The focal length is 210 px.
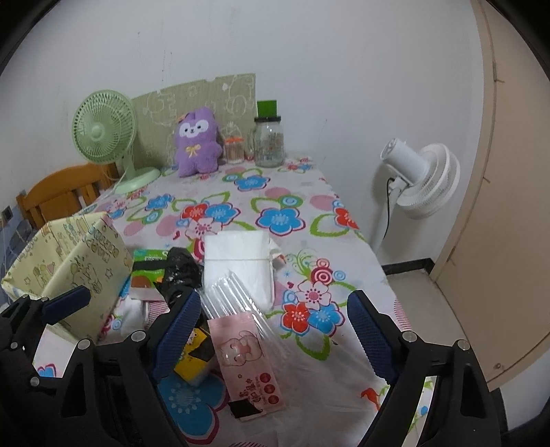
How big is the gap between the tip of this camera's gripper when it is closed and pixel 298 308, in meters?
0.096

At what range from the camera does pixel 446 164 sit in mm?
435

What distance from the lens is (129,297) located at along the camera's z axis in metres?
0.198

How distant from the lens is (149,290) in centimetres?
20.4

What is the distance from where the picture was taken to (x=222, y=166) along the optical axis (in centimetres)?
58.8

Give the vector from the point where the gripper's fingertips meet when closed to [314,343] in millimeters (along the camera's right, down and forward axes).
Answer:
(37, 65, 50)

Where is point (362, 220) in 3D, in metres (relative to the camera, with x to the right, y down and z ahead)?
(0.383, -0.066, 0.856)

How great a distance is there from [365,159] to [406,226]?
0.453 meters

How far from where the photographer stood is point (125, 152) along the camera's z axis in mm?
443

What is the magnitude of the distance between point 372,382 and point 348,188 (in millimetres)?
726

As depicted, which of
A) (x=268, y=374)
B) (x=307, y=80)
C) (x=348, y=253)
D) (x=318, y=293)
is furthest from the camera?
(x=307, y=80)

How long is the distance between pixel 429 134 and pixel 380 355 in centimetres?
93.5

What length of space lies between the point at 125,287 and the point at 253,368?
213 millimetres

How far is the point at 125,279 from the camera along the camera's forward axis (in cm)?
24.0

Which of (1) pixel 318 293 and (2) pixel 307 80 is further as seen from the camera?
(2) pixel 307 80

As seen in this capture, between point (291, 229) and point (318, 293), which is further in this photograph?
point (291, 229)

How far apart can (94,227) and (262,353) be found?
231 mm

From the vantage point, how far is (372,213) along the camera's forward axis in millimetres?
839

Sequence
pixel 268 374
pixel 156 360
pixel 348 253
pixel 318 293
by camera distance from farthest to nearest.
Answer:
1. pixel 348 253
2. pixel 318 293
3. pixel 268 374
4. pixel 156 360

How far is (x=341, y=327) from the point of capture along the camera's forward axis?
191 mm

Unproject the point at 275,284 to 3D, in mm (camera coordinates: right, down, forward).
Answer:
(3, 57, 241)

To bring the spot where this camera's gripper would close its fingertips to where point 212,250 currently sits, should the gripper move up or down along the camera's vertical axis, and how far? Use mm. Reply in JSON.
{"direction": "up", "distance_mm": 21}

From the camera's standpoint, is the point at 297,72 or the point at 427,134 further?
the point at 427,134

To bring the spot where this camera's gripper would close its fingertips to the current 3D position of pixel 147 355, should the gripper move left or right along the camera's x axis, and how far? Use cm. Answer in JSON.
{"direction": "left", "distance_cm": 5.0}

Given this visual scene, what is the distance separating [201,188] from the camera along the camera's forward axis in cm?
47.3

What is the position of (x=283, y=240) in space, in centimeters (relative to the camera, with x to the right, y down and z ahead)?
(1.4, 0.7, 30.5)

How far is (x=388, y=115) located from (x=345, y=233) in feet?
1.957
